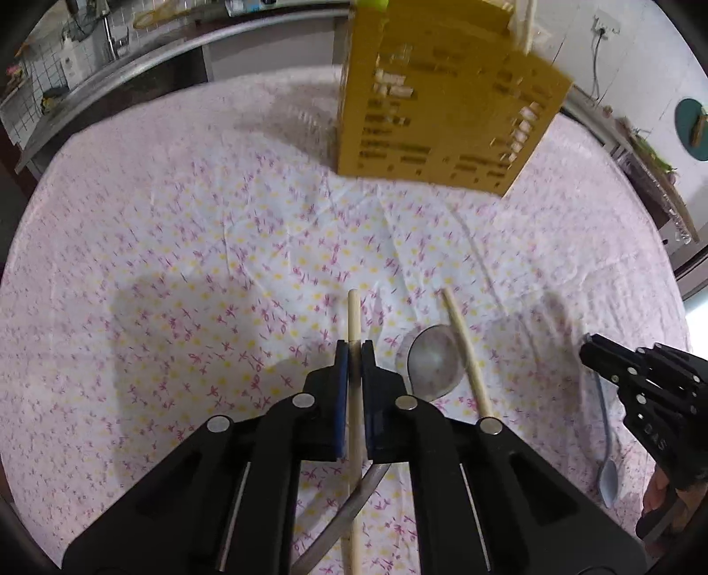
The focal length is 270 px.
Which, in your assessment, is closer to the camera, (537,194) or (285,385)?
(285,385)

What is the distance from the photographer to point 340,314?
0.15 meters

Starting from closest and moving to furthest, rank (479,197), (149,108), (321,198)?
(321,198) → (479,197) → (149,108)

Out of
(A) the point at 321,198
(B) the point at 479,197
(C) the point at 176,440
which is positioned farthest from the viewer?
(B) the point at 479,197

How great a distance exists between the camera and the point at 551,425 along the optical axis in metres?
0.13

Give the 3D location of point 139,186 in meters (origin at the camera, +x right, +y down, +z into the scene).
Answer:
(-0.178, -0.080, 0.166)

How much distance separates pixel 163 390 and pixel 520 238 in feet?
0.88

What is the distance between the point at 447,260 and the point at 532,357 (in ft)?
0.29

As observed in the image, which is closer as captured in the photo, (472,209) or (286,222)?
(286,222)

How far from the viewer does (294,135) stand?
8.00 inches

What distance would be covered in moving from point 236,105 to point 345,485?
0.33 m

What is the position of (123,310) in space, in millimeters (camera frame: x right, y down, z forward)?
(-144, 18, 125)

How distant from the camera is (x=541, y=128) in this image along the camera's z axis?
141 millimetres

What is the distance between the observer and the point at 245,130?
201mm

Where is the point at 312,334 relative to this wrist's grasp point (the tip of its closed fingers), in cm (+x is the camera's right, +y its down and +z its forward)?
(-2.1, -0.8, 0.9)

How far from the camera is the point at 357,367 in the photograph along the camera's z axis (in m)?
0.12

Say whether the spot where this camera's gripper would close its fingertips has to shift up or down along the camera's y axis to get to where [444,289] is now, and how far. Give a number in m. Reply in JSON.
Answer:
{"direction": "up", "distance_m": 0.031}

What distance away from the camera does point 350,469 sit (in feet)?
0.34

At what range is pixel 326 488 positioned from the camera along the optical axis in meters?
0.11

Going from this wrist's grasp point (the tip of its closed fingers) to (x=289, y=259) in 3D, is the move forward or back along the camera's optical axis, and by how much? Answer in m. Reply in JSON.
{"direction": "forward", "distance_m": 0.025}

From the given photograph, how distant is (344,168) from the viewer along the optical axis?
18.5cm

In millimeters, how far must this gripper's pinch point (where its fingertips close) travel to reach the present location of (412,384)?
36

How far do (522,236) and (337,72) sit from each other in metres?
0.29

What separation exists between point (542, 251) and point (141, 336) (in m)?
0.29

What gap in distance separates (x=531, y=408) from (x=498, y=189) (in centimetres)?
17.6

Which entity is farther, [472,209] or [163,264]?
[472,209]

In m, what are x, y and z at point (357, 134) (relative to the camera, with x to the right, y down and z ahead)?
(0.003, -0.096, 0.160)
